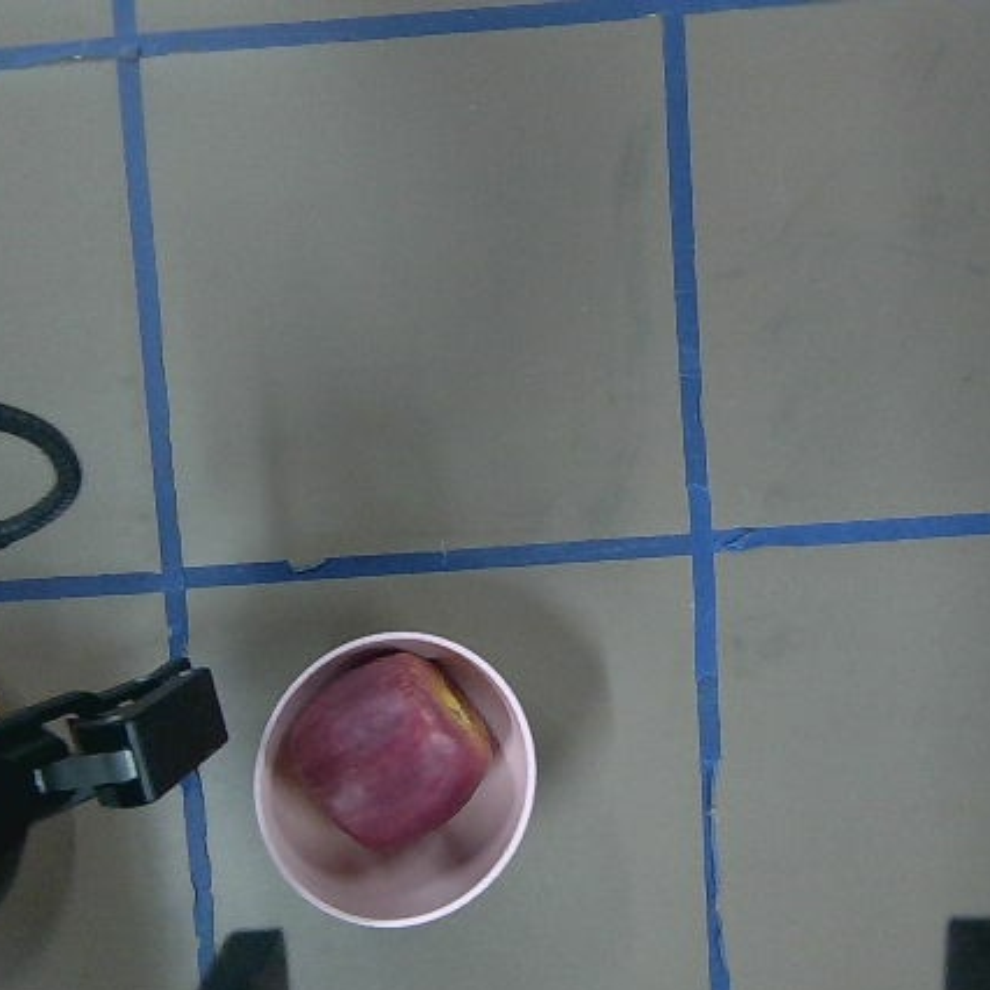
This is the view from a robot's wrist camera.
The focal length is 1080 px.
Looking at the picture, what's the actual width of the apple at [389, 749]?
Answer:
2.9 in
